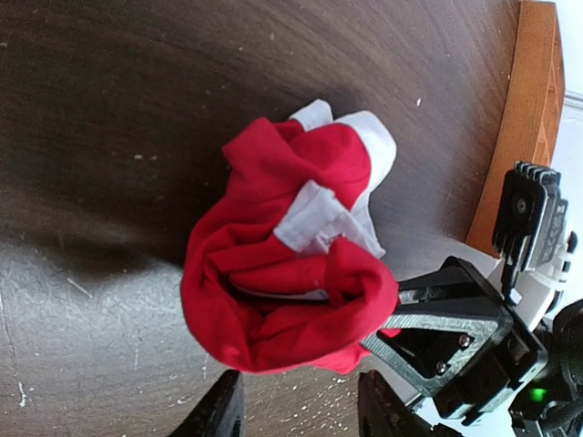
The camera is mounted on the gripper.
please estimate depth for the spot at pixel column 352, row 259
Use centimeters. Looks like 9 cm.
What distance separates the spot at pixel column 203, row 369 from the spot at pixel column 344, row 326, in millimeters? I'd say 92 mm.
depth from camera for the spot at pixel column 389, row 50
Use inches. About 6 in.
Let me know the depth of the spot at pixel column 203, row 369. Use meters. The spot at pixel column 203, row 369 sits about 0.14 m away.
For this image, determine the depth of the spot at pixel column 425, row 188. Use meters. Depth: 0.22 m.
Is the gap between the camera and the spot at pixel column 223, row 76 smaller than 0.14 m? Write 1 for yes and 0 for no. 1
